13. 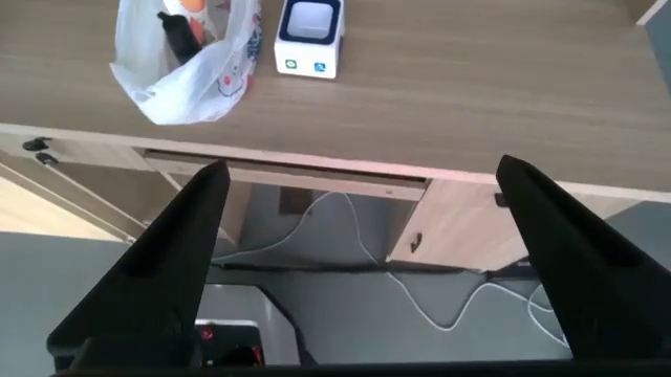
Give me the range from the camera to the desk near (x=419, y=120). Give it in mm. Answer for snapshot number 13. 485 millimetres
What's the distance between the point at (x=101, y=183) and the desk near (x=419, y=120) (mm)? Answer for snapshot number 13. 832 millimetres
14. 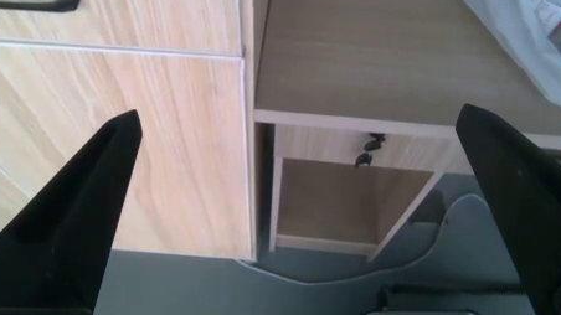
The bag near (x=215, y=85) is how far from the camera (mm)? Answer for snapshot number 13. 479 millimetres
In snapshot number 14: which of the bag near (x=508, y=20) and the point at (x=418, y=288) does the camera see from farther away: the point at (x=418, y=288)
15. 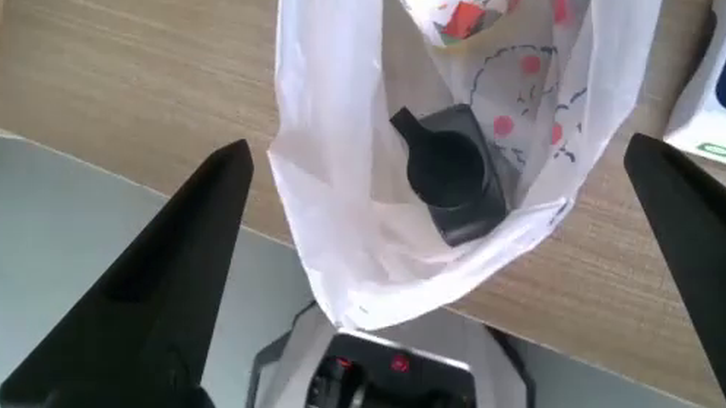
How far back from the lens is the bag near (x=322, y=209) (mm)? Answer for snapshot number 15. 262 millimetres
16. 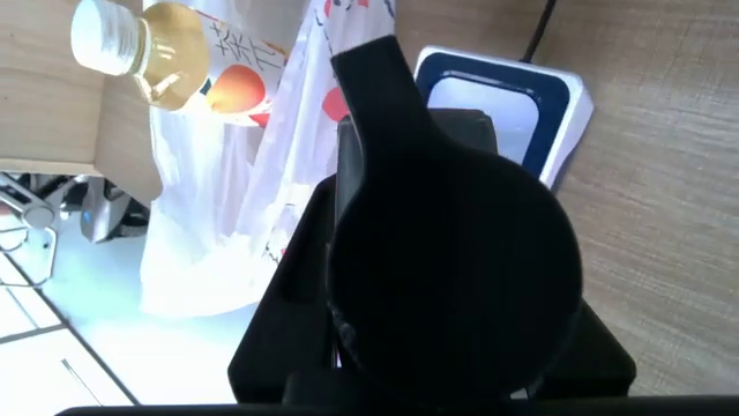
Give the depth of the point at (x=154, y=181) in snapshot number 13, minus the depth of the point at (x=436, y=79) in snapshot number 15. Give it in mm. 771 millimetres
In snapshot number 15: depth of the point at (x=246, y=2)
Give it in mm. 353 millimetres
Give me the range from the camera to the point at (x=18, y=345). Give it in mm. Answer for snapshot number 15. 1395 millimetres
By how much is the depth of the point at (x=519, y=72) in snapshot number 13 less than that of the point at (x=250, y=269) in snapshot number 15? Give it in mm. 622 millimetres
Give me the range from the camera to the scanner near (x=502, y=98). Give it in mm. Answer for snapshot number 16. 182 millimetres
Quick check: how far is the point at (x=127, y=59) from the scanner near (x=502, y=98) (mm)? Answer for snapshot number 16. 212 millimetres
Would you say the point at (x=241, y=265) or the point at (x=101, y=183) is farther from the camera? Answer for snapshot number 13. the point at (x=241, y=265)
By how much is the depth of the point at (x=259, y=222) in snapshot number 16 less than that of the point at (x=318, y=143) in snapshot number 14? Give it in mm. 347 millimetres
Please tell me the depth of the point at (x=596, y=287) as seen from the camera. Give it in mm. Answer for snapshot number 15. 265 millimetres
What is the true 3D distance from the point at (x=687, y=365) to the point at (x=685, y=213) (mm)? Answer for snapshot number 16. 77 millimetres
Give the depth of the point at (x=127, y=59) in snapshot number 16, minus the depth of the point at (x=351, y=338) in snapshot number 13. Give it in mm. -773 millimetres
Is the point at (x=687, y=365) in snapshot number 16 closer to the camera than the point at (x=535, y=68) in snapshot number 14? yep
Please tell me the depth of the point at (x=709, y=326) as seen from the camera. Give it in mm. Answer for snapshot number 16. 185 millimetres
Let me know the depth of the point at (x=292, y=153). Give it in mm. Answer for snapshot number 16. 234 millimetres
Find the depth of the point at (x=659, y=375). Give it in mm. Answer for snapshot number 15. 252 millimetres
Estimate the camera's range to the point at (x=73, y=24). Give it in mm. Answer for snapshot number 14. 386 millimetres
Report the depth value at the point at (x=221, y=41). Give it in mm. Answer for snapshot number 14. 399 millimetres
